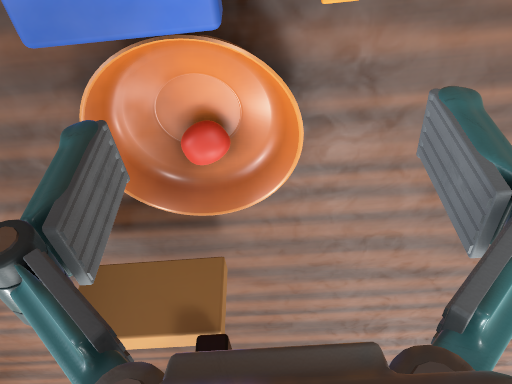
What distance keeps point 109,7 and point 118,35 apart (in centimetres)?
1.8

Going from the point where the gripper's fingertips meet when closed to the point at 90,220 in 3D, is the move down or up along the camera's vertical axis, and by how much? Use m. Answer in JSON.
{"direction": "down", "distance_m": 0.026}

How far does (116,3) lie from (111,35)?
2.1 cm

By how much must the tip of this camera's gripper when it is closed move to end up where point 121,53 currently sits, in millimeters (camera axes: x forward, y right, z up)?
(158, -96, 78)

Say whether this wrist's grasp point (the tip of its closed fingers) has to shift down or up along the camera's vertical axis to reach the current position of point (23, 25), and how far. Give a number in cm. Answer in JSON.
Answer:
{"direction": "up", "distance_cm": 8.5}

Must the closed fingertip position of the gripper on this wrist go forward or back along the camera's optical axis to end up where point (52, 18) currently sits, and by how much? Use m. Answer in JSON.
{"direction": "forward", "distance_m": 0.124}

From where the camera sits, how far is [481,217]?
0.323ft

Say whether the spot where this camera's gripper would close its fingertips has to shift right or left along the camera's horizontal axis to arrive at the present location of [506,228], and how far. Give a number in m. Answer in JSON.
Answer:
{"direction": "right", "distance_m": 0.047}

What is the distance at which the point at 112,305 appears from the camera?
0.440m

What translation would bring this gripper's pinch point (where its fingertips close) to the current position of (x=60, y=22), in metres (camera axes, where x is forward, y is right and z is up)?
(0.126, -0.124, 0.086)

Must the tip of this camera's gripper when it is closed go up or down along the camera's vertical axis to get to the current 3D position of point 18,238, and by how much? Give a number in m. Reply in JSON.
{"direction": "down", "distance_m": 0.028}

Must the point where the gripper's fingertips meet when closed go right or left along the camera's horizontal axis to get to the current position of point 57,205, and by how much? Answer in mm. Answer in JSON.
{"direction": "left", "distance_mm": 52}

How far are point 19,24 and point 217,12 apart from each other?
12.2 cm

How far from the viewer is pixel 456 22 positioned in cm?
33.3

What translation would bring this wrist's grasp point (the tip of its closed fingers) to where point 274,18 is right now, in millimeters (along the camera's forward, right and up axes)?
(194, 11, 116)

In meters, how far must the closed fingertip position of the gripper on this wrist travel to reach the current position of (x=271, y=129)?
0.249

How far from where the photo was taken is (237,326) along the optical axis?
66.5 cm

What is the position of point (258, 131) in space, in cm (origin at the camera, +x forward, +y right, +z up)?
(38.7, 0.2, 5.5)

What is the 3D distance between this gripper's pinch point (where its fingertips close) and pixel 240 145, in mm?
267

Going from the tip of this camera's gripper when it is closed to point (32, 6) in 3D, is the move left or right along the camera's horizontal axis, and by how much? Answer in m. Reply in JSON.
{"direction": "left", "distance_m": 0.137}
